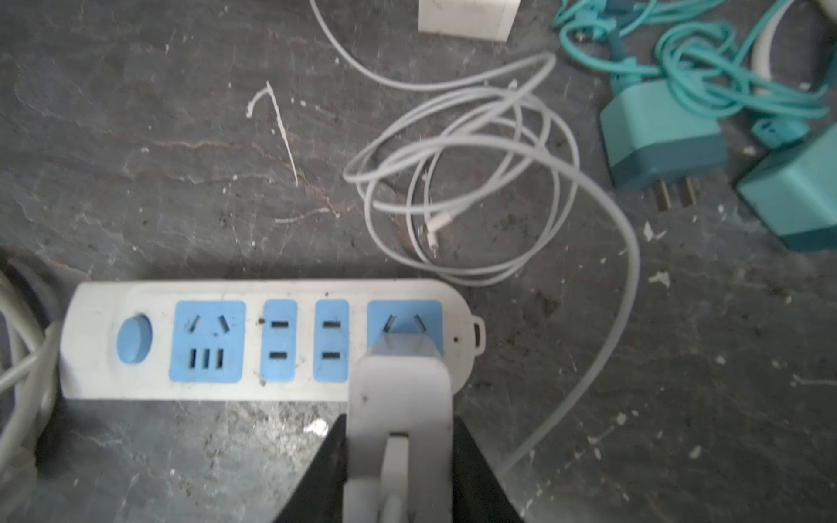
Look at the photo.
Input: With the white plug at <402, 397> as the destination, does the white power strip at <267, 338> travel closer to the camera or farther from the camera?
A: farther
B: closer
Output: B
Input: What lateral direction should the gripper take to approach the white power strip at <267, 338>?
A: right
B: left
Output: B
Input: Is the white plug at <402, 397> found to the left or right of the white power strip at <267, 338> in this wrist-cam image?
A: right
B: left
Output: A
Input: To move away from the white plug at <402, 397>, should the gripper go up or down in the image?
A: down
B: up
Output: A
